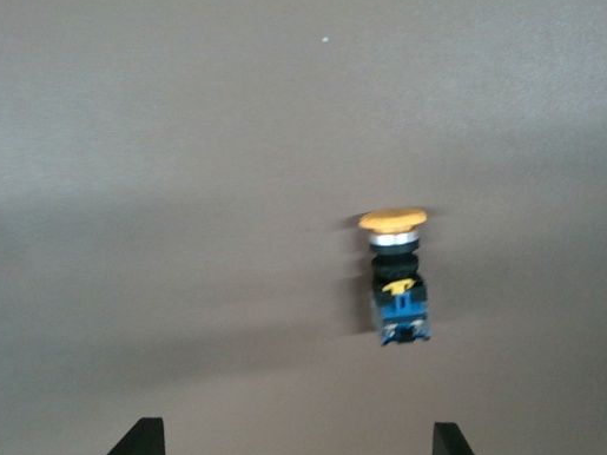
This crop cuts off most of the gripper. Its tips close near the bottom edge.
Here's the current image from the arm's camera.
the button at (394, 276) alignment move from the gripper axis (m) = right by 0.049 and up by 0.052
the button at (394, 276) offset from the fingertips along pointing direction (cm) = 10.6
